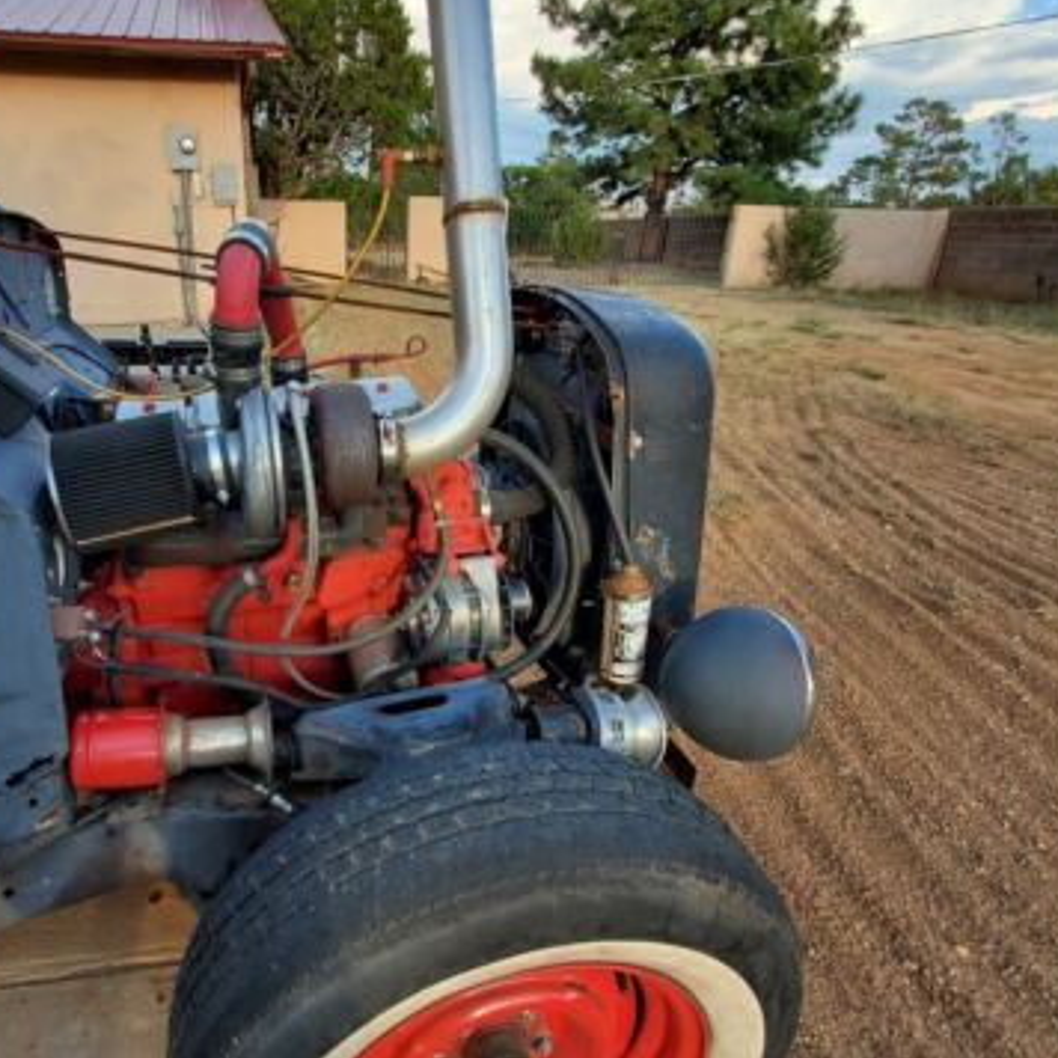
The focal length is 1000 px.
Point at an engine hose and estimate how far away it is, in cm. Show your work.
Position in the image: (566, 548)
Endpoints: (533, 450), (539, 661)
Apparent size = √((539 - 533)² + (661 - 450)²) = 211 px
True size ≈ 35.5 cm
Depth = focal length × true size / apparent size = 1000 × 35.5 / 211 = 168.2 cm
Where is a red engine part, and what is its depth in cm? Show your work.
Position in the image: (271, 607)
Endpoints: (69, 685), (488, 524)
Apparent size = √((488 - 69)² + (685 - 524)²) = 449 px
True size ≈ 73.9 cm
Depth = focal length × true size / apparent size = 1000 × 73.9 / 449 = 164.6 cm
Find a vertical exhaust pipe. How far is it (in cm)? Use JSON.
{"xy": [462, 179], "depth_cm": 138.1}
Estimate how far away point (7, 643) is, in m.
1.239
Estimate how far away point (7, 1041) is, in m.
1.641
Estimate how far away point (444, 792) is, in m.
1.185
